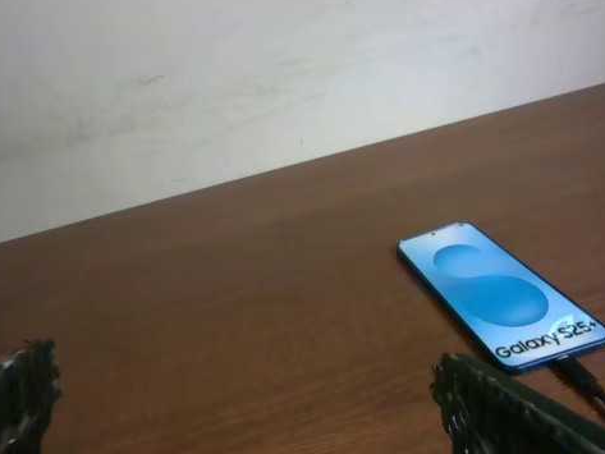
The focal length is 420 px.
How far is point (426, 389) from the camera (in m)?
0.270
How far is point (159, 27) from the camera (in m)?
0.523
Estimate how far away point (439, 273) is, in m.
0.350
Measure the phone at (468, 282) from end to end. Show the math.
Actual size: about 15.7 cm
Edges: (410, 238), (565, 356)
Apparent size = sqrt((565 - 410)^2 + (356 - 238)^2) = 195 px
